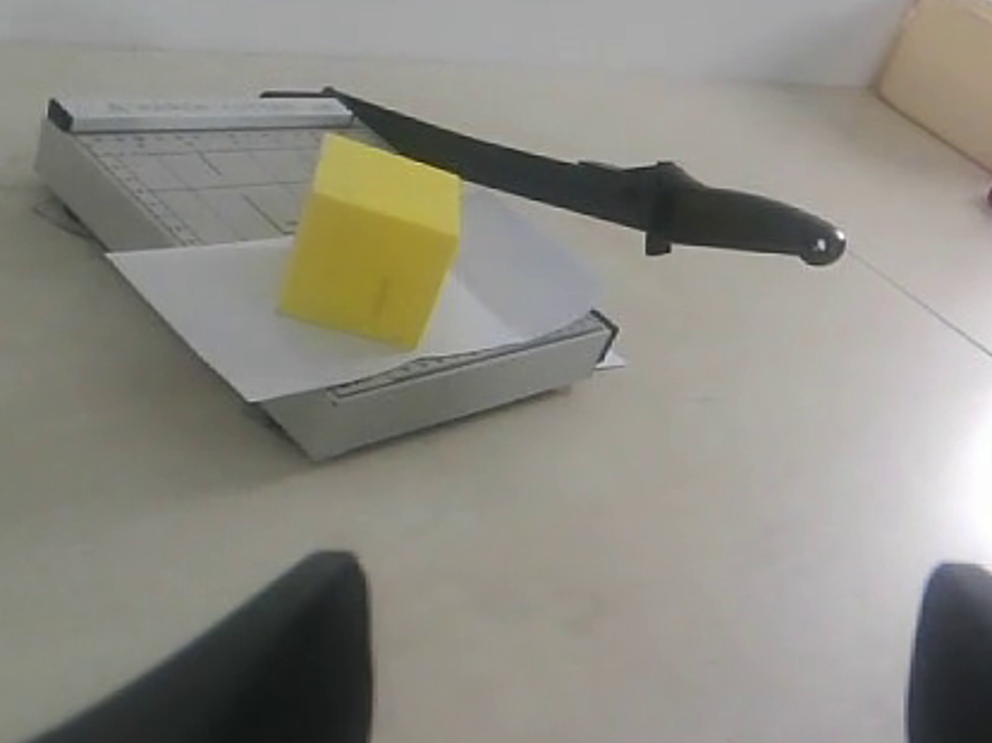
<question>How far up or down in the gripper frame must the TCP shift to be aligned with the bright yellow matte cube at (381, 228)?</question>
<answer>down by 3.8 cm</answer>
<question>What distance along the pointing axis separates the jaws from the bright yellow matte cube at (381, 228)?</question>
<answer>35.6 cm</answer>
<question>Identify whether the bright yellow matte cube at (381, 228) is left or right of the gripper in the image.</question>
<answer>left</answer>
